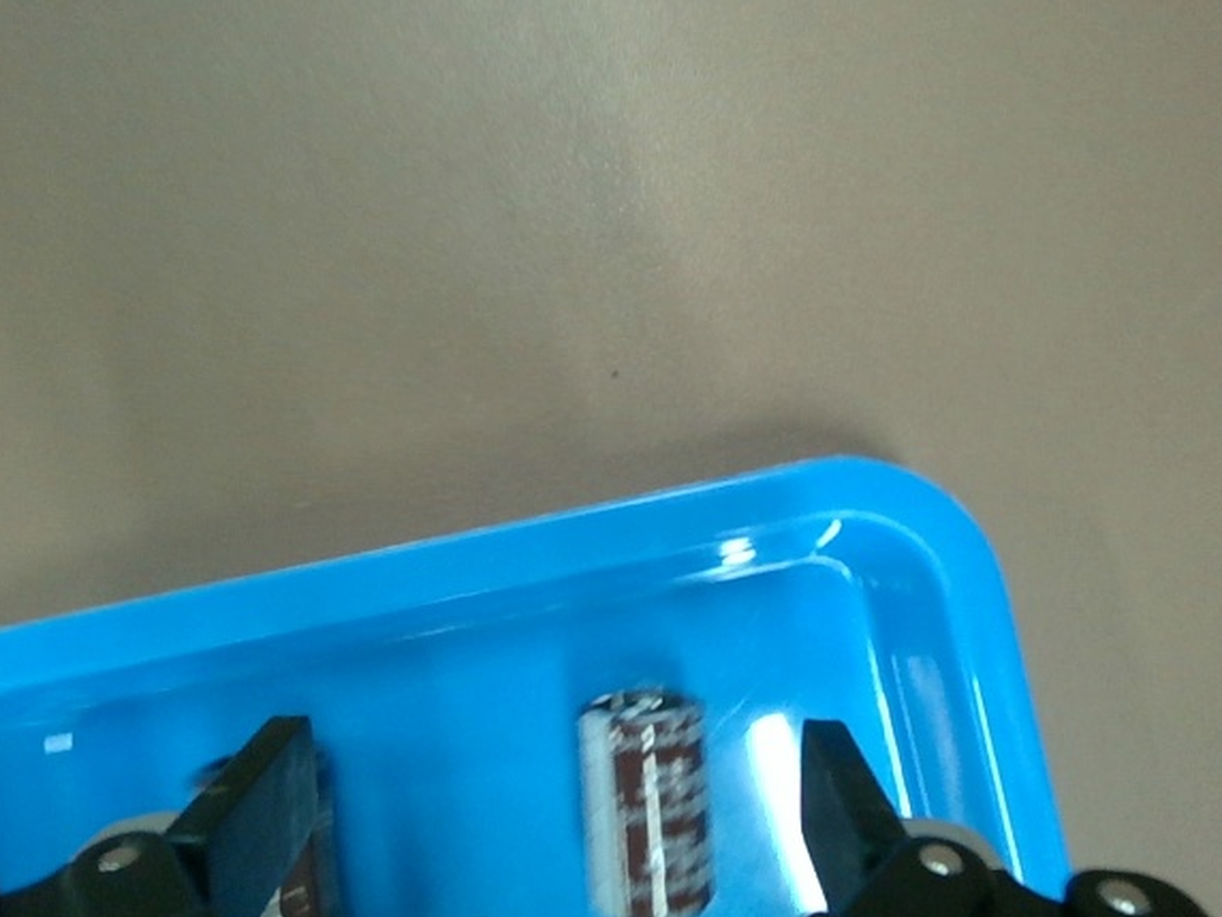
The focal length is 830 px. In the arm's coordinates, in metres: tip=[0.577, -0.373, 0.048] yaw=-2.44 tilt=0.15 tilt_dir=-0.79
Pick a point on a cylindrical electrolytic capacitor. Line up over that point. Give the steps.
Cylindrical electrolytic capacitor: at (648, 804)
Spot straight below the gripper: (572, 705)
Error right in the picture ≈ 0.018 m
Error up in the picture ≈ -0.014 m
Picture right, in the arm's axes = (cos(yaw), sin(yaw)) = (cos(-2.44), sin(-2.44)) = (-0.764, -0.645)
Picture up, in the arm's axes = (-sin(yaw), cos(yaw)) = (0.645, -0.764)
Move = error right · picture right + error up · picture up = 0.018 · (-0.764, -0.645) + (-0.014) · (0.645, -0.764) = (-0.023, -0.001) m
New position = tip + move = (0.577, -0.373) + (-0.023, -0.001) = (0.554, -0.374) m
Length of the move = √((-0.023)² + (-0.001)²) = 0.023 m
Lined up to begin with (within 0.02 m)? 0.023 ≥ 0.02, so no
